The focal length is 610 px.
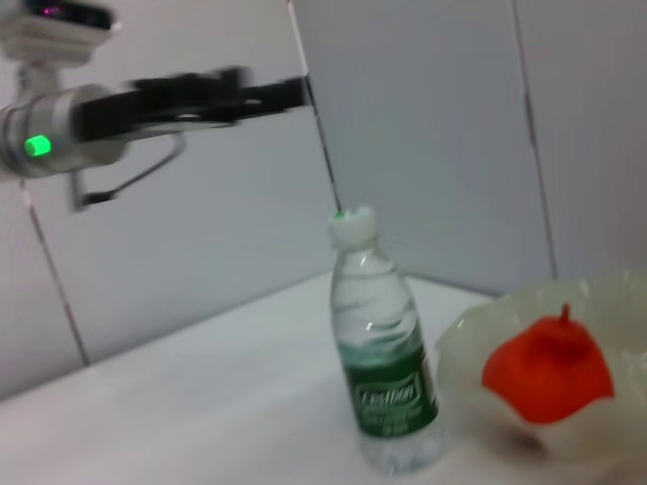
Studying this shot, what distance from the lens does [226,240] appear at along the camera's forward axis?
2.839ft

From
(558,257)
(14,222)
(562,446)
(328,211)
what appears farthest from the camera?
(328,211)

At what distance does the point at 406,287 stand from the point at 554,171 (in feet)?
0.738

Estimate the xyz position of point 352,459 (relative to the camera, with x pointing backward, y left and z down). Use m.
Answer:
(-0.455, -0.016, 0.159)

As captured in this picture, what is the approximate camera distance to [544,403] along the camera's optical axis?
0.398 meters

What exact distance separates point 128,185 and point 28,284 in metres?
0.170

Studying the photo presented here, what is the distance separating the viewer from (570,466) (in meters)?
0.390

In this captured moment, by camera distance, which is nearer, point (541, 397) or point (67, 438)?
point (541, 397)

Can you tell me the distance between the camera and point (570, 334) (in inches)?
16.71

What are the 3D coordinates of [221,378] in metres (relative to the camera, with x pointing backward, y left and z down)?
(-0.650, 0.115, 0.143)

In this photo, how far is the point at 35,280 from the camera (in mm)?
754

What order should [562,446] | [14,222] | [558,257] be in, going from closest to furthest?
1. [562,446]
2. [558,257]
3. [14,222]

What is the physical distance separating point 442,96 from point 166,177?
37.9 cm

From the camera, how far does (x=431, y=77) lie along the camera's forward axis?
667 mm

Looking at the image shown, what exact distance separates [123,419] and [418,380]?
1.108ft

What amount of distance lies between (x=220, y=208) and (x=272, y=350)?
0.252 metres

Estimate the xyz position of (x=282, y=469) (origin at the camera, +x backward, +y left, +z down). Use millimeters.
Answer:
(-463, 36, 170)

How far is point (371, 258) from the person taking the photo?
0.409 m

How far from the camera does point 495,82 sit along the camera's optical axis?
1.927 feet

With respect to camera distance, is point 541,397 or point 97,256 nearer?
point 541,397

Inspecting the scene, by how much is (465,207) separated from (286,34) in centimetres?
39.0

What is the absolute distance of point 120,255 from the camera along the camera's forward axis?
0.798 metres

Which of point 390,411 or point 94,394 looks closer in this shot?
point 390,411
